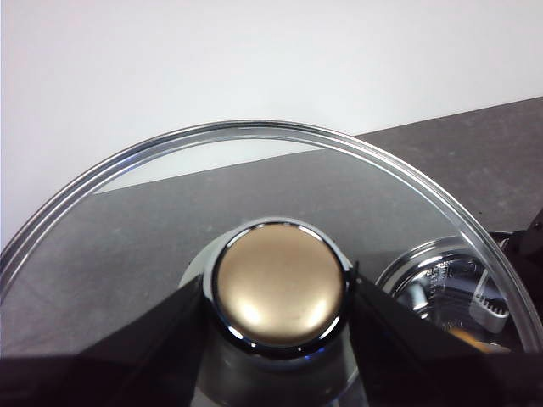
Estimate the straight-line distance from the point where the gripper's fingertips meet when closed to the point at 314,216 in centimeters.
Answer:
54.2

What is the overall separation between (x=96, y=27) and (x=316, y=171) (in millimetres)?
464

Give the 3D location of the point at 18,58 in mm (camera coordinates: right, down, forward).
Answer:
(-453, -254, 673)

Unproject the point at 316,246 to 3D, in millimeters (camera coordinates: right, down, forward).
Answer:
(11, 12, 110)

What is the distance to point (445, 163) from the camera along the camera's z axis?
2.334ft

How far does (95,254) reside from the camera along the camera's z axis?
0.699 m

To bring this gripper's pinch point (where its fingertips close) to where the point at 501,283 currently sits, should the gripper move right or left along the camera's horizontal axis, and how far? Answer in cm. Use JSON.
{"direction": "right", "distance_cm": 9.3}

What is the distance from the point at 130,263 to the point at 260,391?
2.015 feet

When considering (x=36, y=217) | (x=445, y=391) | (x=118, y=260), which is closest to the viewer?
(x=445, y=391)

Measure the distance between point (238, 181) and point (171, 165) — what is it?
0.514 feet

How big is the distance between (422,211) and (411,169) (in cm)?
47.8

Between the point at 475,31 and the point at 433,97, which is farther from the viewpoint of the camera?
the point at 433,97

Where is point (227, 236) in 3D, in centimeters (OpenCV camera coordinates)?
(-1.5, 0.9, 11.3)

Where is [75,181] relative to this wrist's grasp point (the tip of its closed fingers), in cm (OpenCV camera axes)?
(-8.3, -3.6, 2.6)

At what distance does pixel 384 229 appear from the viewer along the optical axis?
61.4 cm

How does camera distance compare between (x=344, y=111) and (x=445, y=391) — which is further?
(x=344, y=111)

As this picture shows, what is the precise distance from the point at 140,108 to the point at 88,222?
0.254 meters

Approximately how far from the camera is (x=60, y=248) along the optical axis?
2.406ft

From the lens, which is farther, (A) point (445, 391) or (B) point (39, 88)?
(B) point (39, 88)

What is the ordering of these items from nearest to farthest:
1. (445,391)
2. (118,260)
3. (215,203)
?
(445,391)
(118,260)
(215,203)

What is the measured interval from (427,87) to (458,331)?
0.568 m

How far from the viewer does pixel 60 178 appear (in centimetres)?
82.0

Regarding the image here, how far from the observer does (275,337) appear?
97 mm

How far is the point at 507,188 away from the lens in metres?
0.632

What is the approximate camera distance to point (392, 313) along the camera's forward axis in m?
0.097

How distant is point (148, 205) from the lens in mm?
789

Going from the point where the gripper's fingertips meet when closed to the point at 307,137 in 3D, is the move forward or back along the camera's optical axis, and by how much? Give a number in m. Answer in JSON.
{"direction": "forward", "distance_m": 0.052}
